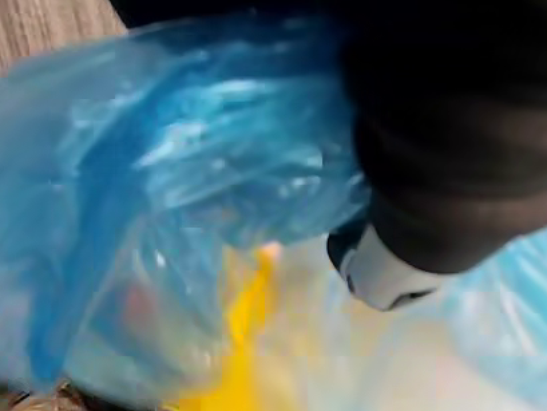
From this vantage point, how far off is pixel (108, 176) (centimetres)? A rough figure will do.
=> 9cm
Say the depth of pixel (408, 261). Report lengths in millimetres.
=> 86mm
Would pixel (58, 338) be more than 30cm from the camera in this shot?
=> nope
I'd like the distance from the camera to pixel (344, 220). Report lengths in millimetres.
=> 100mm
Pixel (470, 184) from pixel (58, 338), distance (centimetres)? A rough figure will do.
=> 11cm
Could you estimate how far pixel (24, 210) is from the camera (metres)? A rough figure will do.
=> 0.11m
